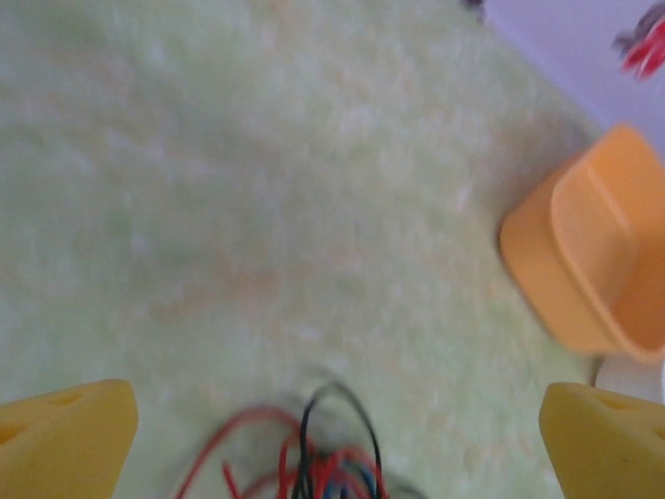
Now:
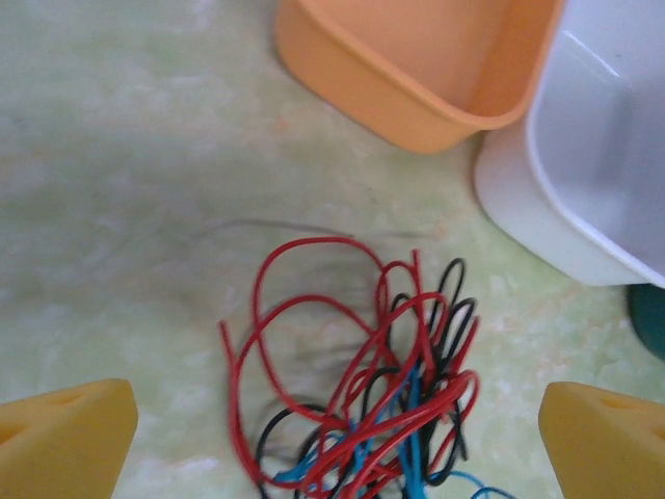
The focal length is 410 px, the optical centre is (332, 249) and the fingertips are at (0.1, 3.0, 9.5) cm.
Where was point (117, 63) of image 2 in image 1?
[413, 214]
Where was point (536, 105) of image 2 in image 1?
out of view
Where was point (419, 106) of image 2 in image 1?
[597, 325]
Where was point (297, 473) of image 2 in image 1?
out of view
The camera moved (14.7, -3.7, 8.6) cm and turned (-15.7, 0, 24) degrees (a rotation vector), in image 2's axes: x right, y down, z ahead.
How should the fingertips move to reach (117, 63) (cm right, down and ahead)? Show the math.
Match in image 1: (413, 214)
Lens distortion: small
With the camera's turn undone = (413, 214) rotated by (15.7, 0, -24) degrees = (372, 65)
Parallax in x = 372 − 117 = 255 px
Pixels from centre = 372 − 332 = 40 px
Depth = (focal length × move right − pixels from centre × move ahead) ÷ parallax = (410 × 14.7 − 40 × 8.6) ÷ 255 = (6027 − 344) ÷ 255 = 5683 ÷ 255 = 22.3 cm
Right of the camera = (x − centre x) × depth ÷ focal length = (117 − 332) × 22.3 ÷ 410 = -11.7 cm
Down from the camera = (y − centre y) × depth ÷ focal length = (63 − 249) × 22.3 ÷ 410 = -10.1 cm
From the fingertips = (right, down, depth) − fingertips = (-11.7, -10.1, 22.3) − (0.1, 3.0, 9.5) = (-11.8, -13.1, 12.8) cm
Between the fingers? no
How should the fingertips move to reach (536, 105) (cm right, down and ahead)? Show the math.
Match in image 1: out of view, so can't triangulate
Depth by eye ≈ 23.4 cm
Right of the camera ≈ 11.8 cm
Down from the camera ≈ -8.3 cm
From the fingertips = (right, down, depth) − fingertips = (11.8, -8.3, 23.4) − (0.1, 3.0, 9.5) = (11.7, -11.3, 13.9) cm
Between the fingers? no
